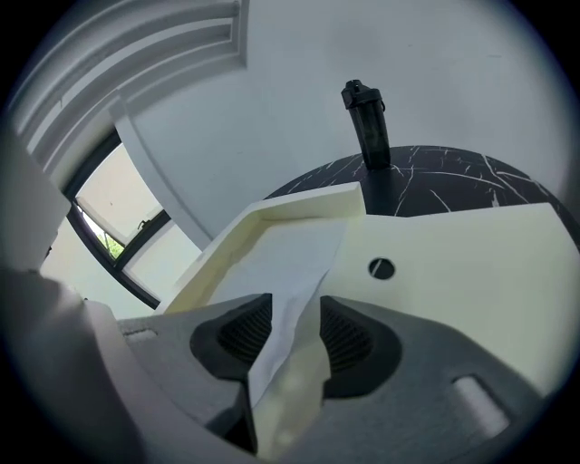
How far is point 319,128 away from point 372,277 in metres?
0.883

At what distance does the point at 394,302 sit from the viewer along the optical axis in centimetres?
10.0

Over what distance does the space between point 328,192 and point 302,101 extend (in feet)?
2.841

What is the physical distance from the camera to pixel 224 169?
0.890 meters

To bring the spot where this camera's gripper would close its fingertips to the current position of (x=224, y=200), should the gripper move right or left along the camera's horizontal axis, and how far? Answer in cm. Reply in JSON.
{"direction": "left", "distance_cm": 49.8}

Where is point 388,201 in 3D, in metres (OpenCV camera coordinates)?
(0.161, -0.044, 0.201)

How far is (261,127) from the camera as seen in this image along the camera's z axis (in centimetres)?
93.1

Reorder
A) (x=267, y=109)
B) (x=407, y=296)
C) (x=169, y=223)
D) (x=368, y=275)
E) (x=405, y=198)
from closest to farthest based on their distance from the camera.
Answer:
1. (x=407, y=296)
2. (x=368, y=275)
3. (x=405, y=198)
4. (x=267, y=109)
5. (x=169, y=223)

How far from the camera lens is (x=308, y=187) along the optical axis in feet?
1.301

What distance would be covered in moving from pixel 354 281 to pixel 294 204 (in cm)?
13.9

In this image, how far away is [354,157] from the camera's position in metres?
0.447

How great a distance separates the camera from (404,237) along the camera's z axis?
0.137 metres

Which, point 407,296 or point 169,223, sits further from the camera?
point 169,223

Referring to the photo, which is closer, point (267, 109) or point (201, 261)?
point (201, 261)

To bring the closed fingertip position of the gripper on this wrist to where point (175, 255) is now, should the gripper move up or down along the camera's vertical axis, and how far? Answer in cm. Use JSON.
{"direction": "down", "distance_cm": 21.0}

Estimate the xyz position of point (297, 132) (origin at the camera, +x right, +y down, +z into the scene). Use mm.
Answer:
(39, -676, 859)

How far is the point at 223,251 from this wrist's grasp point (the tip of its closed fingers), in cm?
16.2

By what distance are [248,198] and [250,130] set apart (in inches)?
21.38

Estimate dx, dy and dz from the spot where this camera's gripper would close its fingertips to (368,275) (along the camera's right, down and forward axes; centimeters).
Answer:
(8.7, -0.3, 2.2)

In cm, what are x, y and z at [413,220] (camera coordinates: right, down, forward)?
(16.0, -0.9, 14.6)

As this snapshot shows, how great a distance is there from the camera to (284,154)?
3.573ft

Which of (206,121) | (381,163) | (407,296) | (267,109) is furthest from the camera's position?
(267,109)

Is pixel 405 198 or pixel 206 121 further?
pixel 206 121

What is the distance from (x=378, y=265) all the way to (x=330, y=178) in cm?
30.9

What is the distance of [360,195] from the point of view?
16.5 centimetres

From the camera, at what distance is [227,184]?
36.52 inches

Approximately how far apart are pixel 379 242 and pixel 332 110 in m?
0.778
